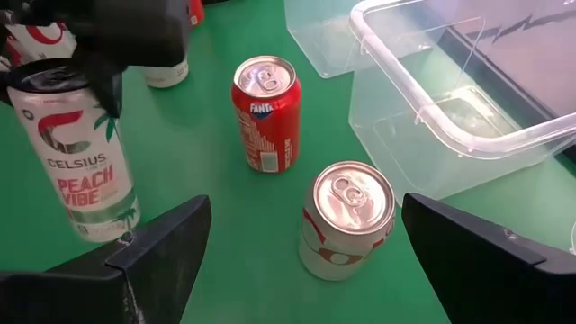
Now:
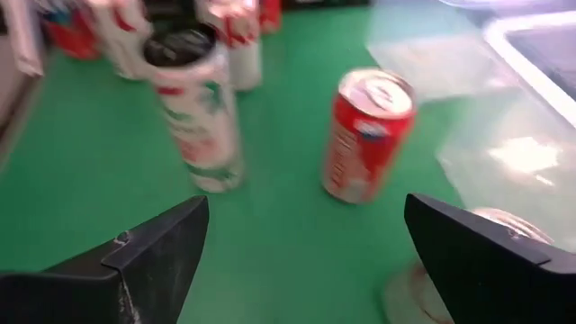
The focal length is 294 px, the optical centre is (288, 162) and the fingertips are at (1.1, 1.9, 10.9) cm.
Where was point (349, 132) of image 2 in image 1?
[247, 115]
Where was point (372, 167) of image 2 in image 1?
[272, 139]
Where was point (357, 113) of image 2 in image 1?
[249, 98]
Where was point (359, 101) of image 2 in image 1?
[249, 87]
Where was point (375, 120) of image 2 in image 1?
[264, 100]
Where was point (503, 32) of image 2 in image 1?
[361, 11]
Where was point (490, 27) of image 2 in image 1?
[354, 7]
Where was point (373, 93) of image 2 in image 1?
[258, 77]
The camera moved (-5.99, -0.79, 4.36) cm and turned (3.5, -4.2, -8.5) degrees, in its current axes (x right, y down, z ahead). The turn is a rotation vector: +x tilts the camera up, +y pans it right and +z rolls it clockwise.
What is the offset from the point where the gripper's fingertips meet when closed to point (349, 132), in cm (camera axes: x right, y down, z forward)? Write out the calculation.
Match in image 1: (247, 115)
Lens distortion: small
With the camera's turn undone = (247, 115) rotated by (-3.5, 4.2, 8.5) degrees = (275, 130)
Parallax in x = 275 - 349 = -74 px
Pixels from centre = 275 - 288 = -13 px
Depth = (focal length * move right - pixels from centre * move ahead) / parallax = (294 * (-5.99) - (-13) * 4.36) / (-74) = (-1761.06 - (-56.68)) / (-74) = -1704.38 / (-74) = 23.0 cm
Right of the camera = (x - centre x) * depth / focal length = (349 - 288) * 23.0 / 294 = 4.8 cm
Down from the camera = (y - centre y) * depth / focal length = (132 - 162) * 23.0 / 294 = -2.3 cm
From the fingertips = (right, down, depth) - fingertips = (4.8, -2.3, 23.0) - (1.1, 1.9, 10.9) = (3.7, -4.2, 12.1) cm
If I closed now, would that point be between the fingertips? no
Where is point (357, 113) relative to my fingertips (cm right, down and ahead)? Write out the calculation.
Match in image 1: (249, 98)
Lens distortion: small
With the camera's turn undone = (249, 98) rotated by (-3.5, 4.2, 8.5) degrees = (279, 113)
Parallax in x = 279 - 357 = -78 px
Pixels from centre = 279 - 288 = -9 px
Depth = (focal length * move right - pixels from centre * move ahead) / parallax = (294 * (-5.99) - (-9) * 4.36) / (-78) = (-1761.06 - (-39.24)) / (-78) = -1721.82 / (-78) = 22.1 cm
Right of the camera = (x - centre x) * depth / focal length = (357 - 288) * 22.1 / 294 = 5.2 cm
Down from the camera = (y - centre y) * depth / focal length = (113 - 162) * 22.1 / 294 = -3.7 cm
From the fingertips = (right, down, depth) - fingertips = (5.2, -3.7, 22.1) - (1.1, 1.9, 10.9) = (4.1, -5.6, 11.2) cm
If I closed now, would that point be between the fingertips? no
